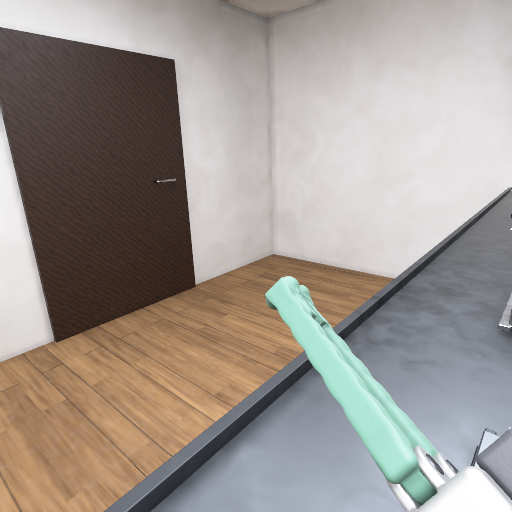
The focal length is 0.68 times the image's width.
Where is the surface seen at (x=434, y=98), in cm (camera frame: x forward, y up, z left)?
(289.0, 128.8, -145.9)

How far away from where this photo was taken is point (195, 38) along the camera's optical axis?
10.028 ft

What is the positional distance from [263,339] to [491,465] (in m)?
2.396

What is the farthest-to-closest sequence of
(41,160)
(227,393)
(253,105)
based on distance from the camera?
(253,105) → (41,160) → (227,393)

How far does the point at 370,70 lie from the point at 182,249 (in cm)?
233.8

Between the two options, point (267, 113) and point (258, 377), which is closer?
point (258, 377)

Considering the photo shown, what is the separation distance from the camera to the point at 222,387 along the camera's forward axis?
2.002 metres

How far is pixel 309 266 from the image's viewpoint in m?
3.936

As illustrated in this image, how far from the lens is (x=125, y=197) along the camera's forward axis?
2.762 metres

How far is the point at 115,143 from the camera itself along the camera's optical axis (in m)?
2.631

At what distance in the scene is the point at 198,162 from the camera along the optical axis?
330.3 cm

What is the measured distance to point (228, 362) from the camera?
2233mm

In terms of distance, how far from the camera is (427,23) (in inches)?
110.03

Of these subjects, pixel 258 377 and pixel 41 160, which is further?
pixel 41 160

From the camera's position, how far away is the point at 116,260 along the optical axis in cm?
279.2

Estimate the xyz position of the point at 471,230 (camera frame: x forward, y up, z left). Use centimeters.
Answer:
(150.6, 10.9, -91.8)

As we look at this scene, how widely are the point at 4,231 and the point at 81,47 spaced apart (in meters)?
1.308

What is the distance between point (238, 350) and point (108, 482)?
1074 mm

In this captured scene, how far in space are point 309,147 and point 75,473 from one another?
10.931 feet

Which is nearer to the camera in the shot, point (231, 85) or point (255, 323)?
point (255, 323)

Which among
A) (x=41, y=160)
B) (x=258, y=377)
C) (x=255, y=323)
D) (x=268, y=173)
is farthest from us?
(x=268, y=173)

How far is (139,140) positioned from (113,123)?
231mm

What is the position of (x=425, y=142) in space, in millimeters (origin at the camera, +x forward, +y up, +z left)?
(3014, 967, -1445)
